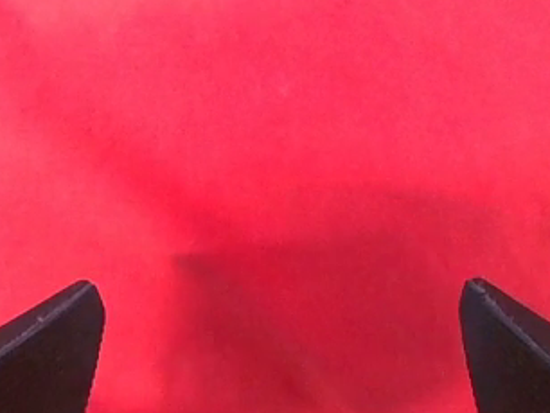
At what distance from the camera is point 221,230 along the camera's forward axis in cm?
18.1

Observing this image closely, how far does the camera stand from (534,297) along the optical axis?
171mm

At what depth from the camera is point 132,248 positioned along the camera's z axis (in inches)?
7.33

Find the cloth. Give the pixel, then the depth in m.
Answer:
(301, 38), 0.173 m

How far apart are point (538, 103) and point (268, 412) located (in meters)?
0.10

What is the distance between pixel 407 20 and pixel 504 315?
8.2 centimetres

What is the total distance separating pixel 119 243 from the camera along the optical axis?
0.19 m

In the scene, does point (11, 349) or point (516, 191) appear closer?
point (11, 349)

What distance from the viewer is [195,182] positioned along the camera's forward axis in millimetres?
181

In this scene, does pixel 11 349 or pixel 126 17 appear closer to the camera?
pixel 11 349

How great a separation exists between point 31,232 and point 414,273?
101 millimetres

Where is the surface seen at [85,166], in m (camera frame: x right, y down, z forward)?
(-0.049, -0.011, 0.186)

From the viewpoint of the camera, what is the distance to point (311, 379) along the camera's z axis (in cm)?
18.2

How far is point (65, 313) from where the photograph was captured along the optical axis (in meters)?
0.13

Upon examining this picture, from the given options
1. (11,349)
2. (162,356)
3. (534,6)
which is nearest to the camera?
(11,349)

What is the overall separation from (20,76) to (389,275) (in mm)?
108

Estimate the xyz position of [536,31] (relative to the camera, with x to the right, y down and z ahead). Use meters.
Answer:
(0.062, -0.042, 0.165)

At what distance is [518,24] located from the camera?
16.5 cm
